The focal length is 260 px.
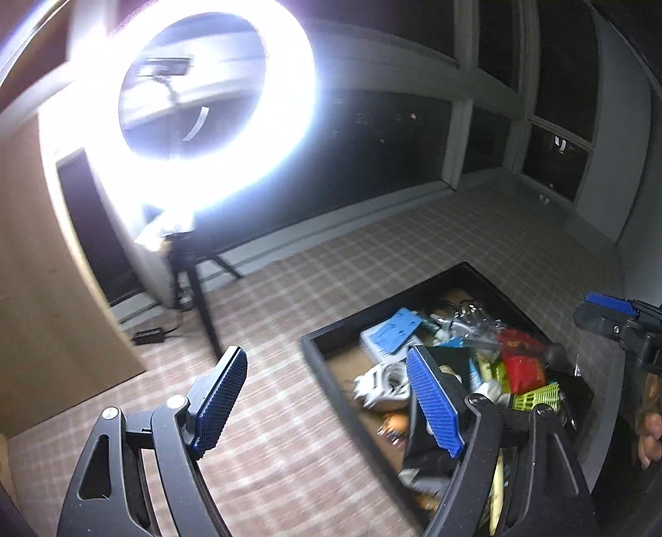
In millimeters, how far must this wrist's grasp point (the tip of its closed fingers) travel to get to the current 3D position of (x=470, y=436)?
86

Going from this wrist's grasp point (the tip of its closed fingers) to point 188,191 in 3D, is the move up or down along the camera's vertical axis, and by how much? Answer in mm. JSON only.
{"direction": "up", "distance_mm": 131}

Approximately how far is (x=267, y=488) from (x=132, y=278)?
444 mm

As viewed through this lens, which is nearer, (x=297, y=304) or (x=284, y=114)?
(x=284, y=114)

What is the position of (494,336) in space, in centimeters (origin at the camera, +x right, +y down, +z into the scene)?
(23.5, 8.4, 30.1)

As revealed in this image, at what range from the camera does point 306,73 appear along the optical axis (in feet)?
0.636

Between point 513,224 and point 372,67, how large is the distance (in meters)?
0.582

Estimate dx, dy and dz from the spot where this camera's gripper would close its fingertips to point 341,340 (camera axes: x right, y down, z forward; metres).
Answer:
(0.017, 0.051, 0.208)

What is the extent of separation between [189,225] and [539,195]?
1306 mm

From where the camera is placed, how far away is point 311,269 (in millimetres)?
469

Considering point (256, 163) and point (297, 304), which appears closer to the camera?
point (256, 163)

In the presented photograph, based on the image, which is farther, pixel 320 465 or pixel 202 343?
pixel 202 343

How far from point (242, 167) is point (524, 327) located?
0.454 meters

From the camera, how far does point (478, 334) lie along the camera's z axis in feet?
1.025

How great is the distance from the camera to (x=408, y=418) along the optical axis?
0.757 feet

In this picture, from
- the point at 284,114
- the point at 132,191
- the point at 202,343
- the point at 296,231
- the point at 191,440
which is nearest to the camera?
the point at 191,440

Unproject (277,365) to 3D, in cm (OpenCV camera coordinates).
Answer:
(-6.9, 12.0, 32.9)

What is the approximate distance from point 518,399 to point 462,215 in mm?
540

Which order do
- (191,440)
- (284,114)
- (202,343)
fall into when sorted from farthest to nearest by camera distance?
(202,343), (284,114), (191,440)

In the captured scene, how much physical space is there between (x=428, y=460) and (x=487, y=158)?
44.32 inches

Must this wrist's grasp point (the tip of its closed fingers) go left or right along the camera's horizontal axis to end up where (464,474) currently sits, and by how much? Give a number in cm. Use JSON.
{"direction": "right", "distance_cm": 3.3}

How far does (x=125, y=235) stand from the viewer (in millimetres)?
281

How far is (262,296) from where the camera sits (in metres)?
0.422

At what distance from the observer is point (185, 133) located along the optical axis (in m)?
0.248

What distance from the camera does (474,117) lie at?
65.9cm

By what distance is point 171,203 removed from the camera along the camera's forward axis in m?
0.245

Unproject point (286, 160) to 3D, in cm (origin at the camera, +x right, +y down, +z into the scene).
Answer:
(-7.7, -21.8, 43.5)
